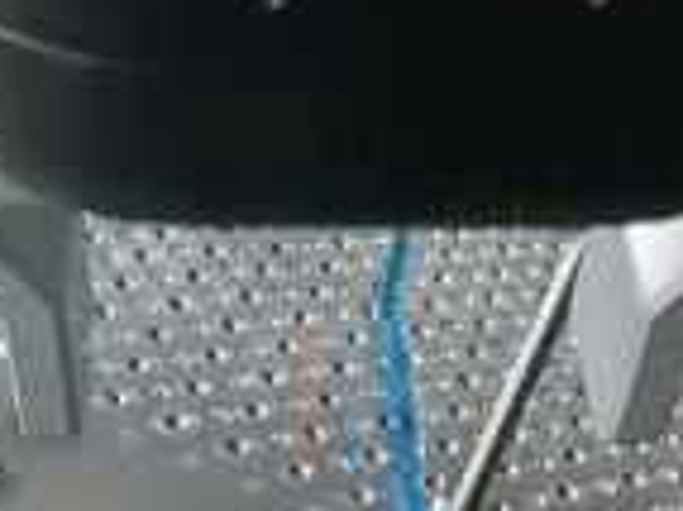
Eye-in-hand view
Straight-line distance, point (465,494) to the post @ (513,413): 3.2 cm.
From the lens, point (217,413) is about 44.4 cm away.
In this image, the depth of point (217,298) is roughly 49.8 cm.
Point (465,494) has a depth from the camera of 42.8 cm.
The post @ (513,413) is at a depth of 41.4 cm.
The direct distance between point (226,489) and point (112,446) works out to 3.6 cm.
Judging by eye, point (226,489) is 41.3 cm from the camera.
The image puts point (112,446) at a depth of 41.5 cm.
